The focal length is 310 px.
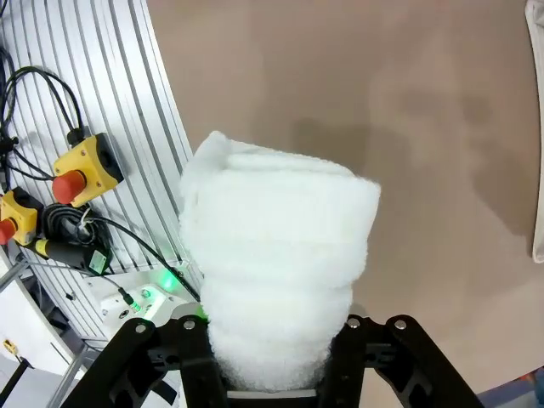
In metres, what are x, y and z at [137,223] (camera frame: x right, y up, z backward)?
(-0.211, -0.022, -0.449)

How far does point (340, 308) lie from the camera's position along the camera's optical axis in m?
0.10

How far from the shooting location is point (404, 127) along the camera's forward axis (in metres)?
0.22

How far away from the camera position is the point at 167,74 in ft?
0.72

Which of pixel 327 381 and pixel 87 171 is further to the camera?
pixel 87 171

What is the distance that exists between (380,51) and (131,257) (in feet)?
1.51

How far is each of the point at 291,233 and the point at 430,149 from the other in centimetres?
19.0

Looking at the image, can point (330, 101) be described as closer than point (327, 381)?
No

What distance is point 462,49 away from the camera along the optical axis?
0.19 meters

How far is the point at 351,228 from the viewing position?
9.2 centimetres

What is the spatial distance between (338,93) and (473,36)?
4.98 inches

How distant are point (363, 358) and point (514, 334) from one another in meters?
0.39

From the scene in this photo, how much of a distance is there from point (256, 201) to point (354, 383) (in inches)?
2.41

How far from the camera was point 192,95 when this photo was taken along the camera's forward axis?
0.738 ft

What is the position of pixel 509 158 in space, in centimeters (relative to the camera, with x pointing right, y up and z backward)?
(21.1, 4.5, -21.7)

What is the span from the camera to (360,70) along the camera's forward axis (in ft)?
0.68

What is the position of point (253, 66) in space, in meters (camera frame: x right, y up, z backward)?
(-0.014, 0.105, -0.212)

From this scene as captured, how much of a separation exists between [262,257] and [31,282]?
725mm

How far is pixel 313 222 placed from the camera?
0.291ft

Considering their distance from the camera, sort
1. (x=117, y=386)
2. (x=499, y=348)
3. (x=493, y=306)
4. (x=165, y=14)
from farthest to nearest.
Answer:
(x=499, y=348) > (x=493, y=306) > (x=165, y=14) > (x=117, y=386)

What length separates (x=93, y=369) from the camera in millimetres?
77

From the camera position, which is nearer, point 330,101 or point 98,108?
point 330,101

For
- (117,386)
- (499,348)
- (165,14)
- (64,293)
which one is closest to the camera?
(117,386)
